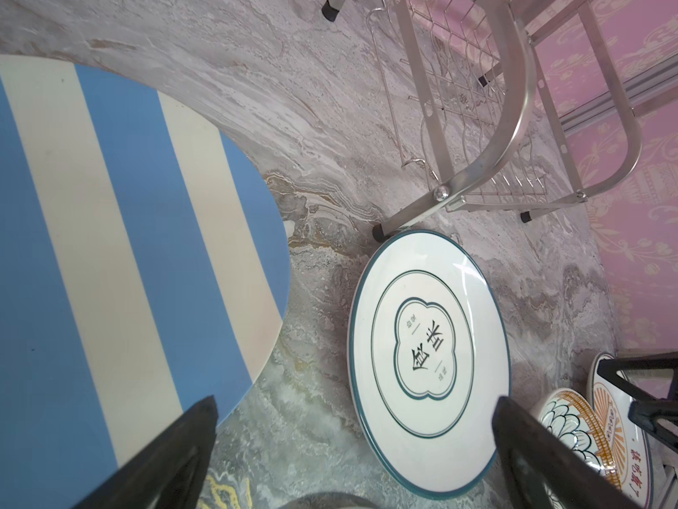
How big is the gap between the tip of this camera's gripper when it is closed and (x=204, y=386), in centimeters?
10.5

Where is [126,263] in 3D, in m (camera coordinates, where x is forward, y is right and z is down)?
(0.160, -0.114, 0.004)

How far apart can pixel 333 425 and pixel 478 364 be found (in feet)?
0.564

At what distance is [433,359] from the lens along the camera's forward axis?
26.0cm

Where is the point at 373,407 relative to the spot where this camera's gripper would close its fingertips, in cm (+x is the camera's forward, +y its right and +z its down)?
(11.2, 2.1, 5.4)

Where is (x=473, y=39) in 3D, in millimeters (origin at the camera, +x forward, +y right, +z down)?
(461, 226, -338)

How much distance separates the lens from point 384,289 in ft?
0.806

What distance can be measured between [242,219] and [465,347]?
0.241 meters

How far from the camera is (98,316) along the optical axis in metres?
0.151

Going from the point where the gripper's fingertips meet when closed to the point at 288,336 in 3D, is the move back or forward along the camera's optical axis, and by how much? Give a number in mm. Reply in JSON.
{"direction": "forward", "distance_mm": 105}

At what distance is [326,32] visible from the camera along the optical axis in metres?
0.292

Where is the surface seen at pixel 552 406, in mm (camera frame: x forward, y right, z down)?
(322, 250, 166)

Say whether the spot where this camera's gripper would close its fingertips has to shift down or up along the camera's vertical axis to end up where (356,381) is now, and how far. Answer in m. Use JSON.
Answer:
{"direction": "down", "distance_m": 0.030}

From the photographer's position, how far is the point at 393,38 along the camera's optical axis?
1.169 ft

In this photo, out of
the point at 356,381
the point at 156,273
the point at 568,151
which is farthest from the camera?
the point at 568,151

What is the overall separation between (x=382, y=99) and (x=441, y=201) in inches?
6.99

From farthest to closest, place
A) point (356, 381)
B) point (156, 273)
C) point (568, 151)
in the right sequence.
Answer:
1. point (568, 151)
2. point (356, 381)
3. point (156, 273)

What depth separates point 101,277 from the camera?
0.154 metres

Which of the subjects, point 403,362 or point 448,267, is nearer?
point 403,362

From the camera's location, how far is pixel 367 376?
21.3 cm

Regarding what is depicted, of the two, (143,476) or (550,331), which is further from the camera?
(550,331)

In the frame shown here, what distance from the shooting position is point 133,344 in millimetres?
154

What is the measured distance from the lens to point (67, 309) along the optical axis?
0.471ft

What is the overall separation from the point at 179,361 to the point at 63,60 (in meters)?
0.172

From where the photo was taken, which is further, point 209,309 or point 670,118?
point 670,118

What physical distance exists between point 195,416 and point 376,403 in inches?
6.14

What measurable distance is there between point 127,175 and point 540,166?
64.1cm
